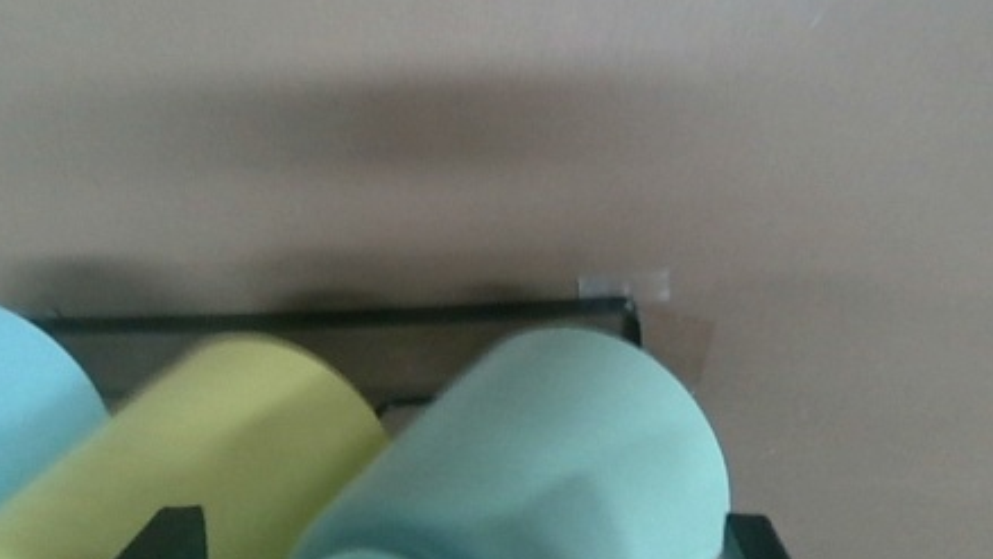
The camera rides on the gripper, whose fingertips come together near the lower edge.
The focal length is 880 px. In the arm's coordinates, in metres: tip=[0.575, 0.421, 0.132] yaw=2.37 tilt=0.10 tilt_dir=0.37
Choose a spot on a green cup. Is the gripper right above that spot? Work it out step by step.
Green cup: at (505, 537)
Going straight down, the gripper lands at: (472, 532)
Error right in the picture: about 0.007 m
Error up in the picture: about 0.004 m
Picture right, in the arm's axes = (cos(yaw), sin(yaw)) = (cos(2.37), sin(2.37)) = (-0.717, 0.697)
Picture up, in the arm's axes = (-sin(yaw), cos(yaw)) = (-0.697, -0.717)
Move = error right * picture right + error up * picture up = 0.007 * (-0.717, 0.697) + 0.004 * (-0.697, -0.717) = (-0.008, 0.002) m
Target = tip + move = (0.575, 0.421) + (-0.008, 0.002) = (0.567, 0.423) m
Length of the move = sqrt((-0.008)^2 + 0.002^2) = 0.008 m
Lined up (within 0.02 m)? 0.008 < 0.02, so yes
